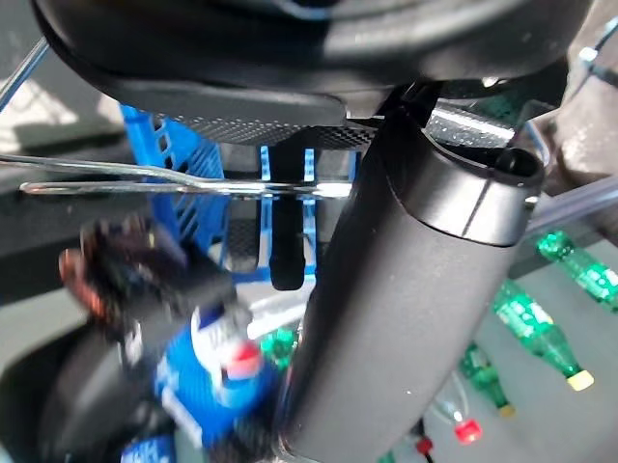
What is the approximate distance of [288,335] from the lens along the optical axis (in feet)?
1.531

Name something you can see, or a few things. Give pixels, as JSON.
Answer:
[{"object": "bottle", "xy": [220, 360]}]

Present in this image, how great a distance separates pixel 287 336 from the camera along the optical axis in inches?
18.33
